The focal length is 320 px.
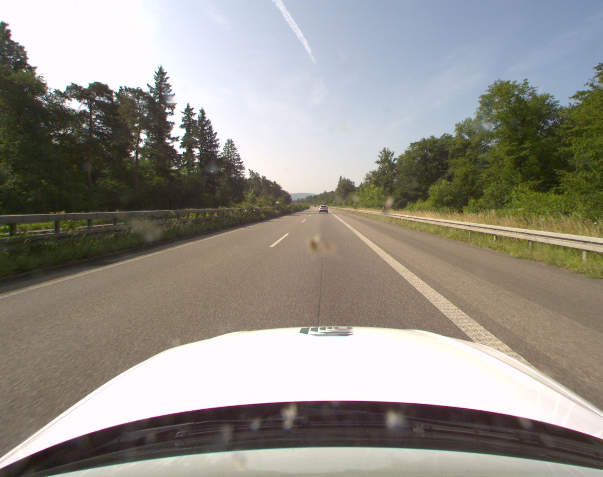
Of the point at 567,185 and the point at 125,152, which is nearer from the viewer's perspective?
the point at 567,185

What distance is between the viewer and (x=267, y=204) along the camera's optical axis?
4379 cm

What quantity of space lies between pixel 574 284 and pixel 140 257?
37.4 ft

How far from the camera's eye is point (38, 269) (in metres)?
8.13

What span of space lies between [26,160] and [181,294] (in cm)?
4523

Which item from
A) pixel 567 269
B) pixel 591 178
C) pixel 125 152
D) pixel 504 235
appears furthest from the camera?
pixel 125 152

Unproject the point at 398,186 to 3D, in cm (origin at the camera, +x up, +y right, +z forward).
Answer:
(1193, 2256, 7266)

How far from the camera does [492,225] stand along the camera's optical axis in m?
13.6

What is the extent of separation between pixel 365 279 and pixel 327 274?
93 cm

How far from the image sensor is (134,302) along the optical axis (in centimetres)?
563

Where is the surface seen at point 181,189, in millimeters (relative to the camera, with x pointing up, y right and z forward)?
(10636, -25895, 71728)

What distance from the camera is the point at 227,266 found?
8583mm

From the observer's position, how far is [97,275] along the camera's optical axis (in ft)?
26.2

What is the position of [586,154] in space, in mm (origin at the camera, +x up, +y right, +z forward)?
(4684, 16208, 17006)

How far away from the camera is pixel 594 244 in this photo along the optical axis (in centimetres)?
698

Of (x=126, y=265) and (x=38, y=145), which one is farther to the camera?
(x=38, y=145)

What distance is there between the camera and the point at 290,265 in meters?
8.49

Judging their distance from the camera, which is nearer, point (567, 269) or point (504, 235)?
point (567, 269)

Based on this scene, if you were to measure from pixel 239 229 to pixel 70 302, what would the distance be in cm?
1733

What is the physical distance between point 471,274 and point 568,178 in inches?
721

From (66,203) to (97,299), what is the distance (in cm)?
4513

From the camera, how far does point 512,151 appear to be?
42.2 meters

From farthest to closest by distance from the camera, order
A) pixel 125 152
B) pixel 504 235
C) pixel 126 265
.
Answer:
pixel 125 152 > pixel 504 235 > pixel 126 265
